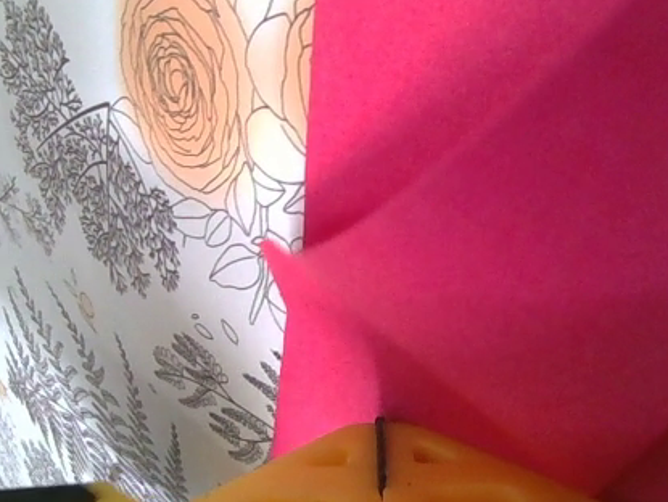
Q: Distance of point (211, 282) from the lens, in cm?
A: roughly 12.0 centimeters
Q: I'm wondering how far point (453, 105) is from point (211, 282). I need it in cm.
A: roughly 6.9 centimeters
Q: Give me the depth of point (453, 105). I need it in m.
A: roughly 0.066 meters
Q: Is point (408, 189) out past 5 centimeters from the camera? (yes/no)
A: yes
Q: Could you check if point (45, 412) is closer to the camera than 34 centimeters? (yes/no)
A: yes
